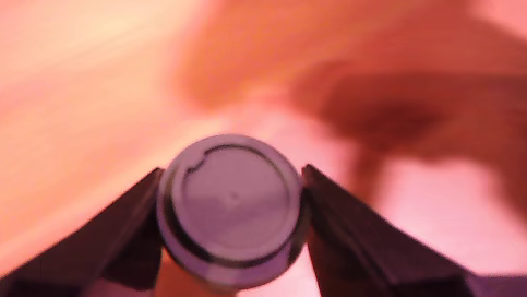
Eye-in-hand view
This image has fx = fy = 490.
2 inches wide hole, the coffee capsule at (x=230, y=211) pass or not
Yes

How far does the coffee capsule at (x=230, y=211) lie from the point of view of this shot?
About 10.8 centimetres

